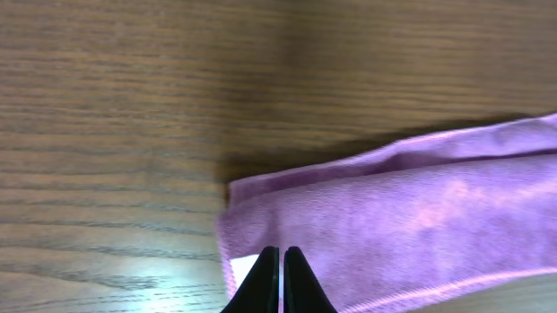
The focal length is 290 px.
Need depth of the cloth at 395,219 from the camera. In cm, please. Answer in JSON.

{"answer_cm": 18.0}

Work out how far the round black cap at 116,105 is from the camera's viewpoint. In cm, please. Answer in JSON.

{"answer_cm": null}

